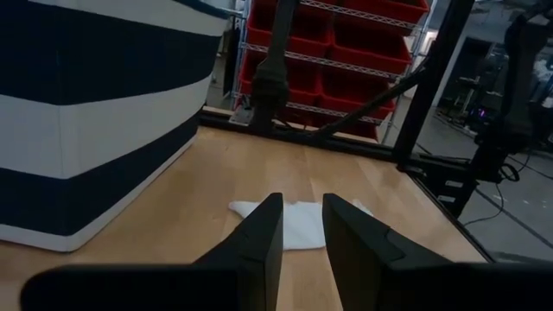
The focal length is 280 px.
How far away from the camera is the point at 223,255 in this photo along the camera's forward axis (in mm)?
61

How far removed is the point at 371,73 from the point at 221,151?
67.23 inches

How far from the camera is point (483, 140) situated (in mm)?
692

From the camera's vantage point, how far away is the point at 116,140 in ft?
0.822

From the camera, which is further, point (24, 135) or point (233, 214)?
point (233, 214)

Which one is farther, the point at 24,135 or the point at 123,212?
the point at 123,212

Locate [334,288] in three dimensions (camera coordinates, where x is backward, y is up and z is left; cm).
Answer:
(-29.5, -13.9, -5.9)

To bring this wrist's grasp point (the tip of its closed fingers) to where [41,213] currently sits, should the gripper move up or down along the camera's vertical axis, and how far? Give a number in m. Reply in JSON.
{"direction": "down", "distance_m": 0.027}

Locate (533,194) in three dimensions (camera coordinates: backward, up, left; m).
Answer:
(-3.070, -0.407, -2.828)

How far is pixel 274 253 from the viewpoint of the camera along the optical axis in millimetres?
73

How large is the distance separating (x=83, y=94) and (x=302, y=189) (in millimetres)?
350

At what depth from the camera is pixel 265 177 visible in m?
0.490

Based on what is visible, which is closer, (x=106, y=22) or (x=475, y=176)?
(x=106, y=22)

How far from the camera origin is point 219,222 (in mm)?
356

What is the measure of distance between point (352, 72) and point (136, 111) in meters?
1.970

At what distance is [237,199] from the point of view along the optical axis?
0.413 metres

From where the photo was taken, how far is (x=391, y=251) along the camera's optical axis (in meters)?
0.063

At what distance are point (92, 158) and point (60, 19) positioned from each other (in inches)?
4.19

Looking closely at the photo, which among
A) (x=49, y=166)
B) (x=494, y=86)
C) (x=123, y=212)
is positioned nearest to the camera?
(x=49, y=166)

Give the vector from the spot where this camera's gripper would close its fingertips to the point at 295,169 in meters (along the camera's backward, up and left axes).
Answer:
(-0.435, -0.004, -0.023)

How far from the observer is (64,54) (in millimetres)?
171

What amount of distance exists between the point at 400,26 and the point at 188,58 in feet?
6.294

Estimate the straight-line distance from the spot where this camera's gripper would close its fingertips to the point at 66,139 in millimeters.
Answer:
186

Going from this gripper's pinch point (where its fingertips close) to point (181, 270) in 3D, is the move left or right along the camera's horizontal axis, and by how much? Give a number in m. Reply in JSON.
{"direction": "left", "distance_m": 0.022}

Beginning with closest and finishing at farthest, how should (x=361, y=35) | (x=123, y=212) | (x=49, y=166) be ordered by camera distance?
(x=49, y=166) → (x=123, y=212) → (x=361, y=35)

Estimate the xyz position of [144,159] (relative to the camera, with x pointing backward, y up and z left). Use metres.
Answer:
(-0.329, -0.002, 0.158)

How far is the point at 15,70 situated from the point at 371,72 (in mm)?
2038
